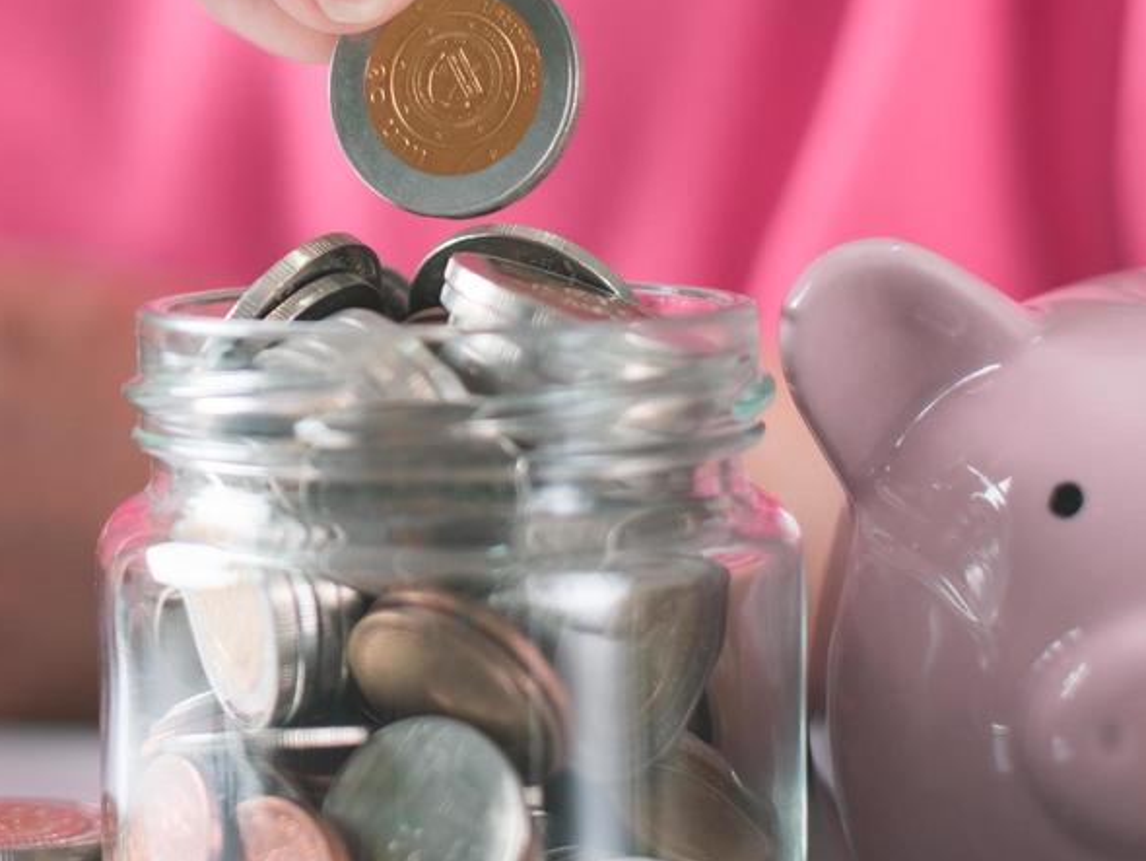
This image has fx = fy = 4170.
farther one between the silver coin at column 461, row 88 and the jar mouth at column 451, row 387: silver coin
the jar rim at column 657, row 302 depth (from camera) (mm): 406
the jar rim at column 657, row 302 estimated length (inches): 2.3
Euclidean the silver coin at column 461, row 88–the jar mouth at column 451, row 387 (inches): 2.6
